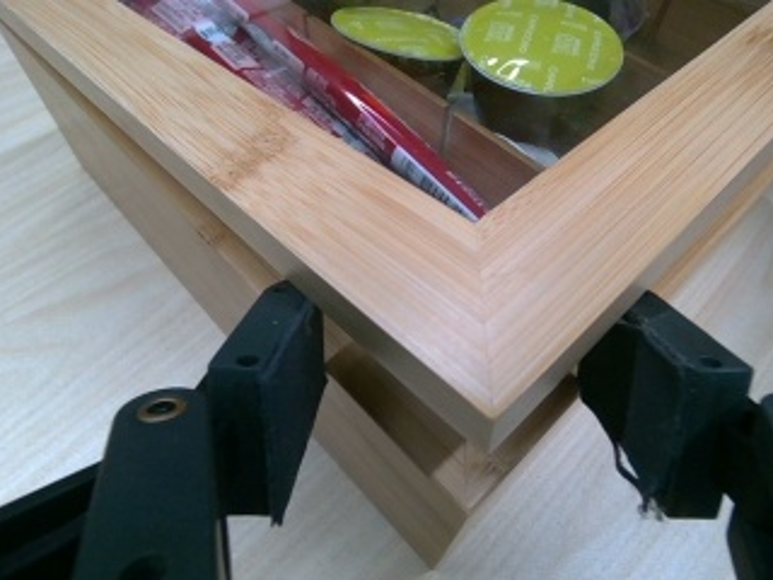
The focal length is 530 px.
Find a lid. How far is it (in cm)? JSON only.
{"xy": [539, 44], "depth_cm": 16.7}
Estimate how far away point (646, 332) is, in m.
0.079
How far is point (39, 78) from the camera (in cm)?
18.8
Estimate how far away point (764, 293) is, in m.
0.216
